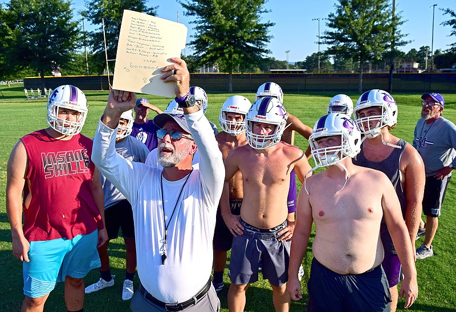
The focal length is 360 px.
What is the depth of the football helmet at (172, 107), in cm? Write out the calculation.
Opposite edges: (163, 112), (183, 112)
True size ≈ 26.9 cm
Size in pixels = 183 − 163 = 20 px
Depth = focal length × true size / size in pixels = 360 × 26.9 / 20 = 484.2 cm
